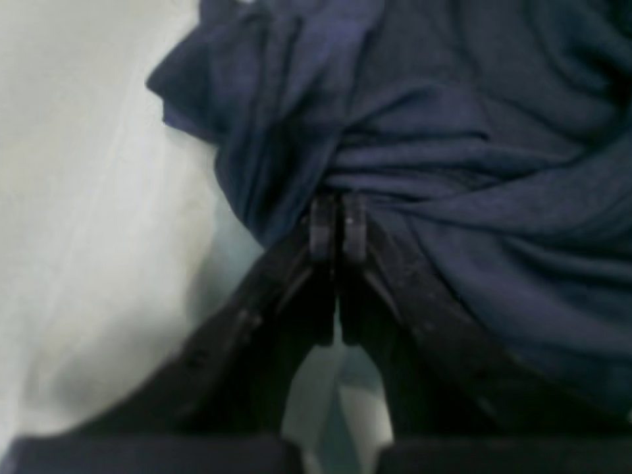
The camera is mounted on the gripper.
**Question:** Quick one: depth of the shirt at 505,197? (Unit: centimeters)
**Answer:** 14.5 centimeters

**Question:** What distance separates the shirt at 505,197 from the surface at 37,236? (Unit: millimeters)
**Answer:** 192 millimeters

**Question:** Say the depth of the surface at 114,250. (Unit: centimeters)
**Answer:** 15.1 centimeters

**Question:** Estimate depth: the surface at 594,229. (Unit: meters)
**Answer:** 0.144 meters

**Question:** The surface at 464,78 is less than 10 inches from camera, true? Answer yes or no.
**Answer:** yes

